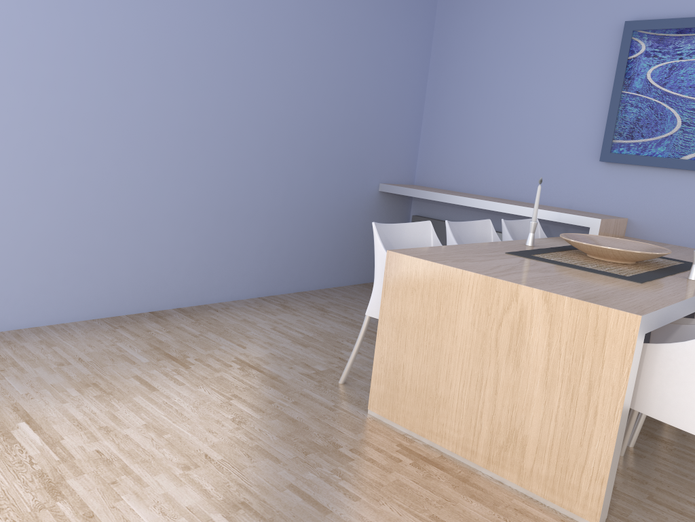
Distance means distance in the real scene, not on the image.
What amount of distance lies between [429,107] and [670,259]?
2583 millimetres

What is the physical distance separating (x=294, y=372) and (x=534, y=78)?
290 cm

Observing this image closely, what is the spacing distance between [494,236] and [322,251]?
157 centimetres

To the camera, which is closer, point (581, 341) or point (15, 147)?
point (581, 341)

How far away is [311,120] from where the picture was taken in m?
4.27

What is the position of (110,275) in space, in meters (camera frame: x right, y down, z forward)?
(-1.35, 0.08, 3.44)

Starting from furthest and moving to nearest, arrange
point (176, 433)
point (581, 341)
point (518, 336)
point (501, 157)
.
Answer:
point (501, 157), point (176, 433), point (518, 336), point (581, 341)

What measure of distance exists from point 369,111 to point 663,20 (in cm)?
205

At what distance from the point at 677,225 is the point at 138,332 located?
3.34 metres

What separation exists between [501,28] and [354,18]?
3.76 ft

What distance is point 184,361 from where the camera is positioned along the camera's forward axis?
295cm

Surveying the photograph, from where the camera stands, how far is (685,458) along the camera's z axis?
8.20 ft

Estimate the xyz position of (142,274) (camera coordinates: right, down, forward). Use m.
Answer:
(-1.22, 0.08, 3.58)

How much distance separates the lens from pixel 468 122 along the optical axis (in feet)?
15.9

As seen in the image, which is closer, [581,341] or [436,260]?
[581,341]

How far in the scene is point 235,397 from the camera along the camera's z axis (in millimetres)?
2607

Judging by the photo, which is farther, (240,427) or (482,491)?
(240,427)

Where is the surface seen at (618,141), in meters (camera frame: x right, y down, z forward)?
(1.79, -0.79, 3.98)

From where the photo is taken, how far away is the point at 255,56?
12.6ft

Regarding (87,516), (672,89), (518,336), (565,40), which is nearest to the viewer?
(87,516)

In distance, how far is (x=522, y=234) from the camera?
12.5 ft

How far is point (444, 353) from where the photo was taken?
229 centimetres

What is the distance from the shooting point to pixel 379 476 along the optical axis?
6.93 ft
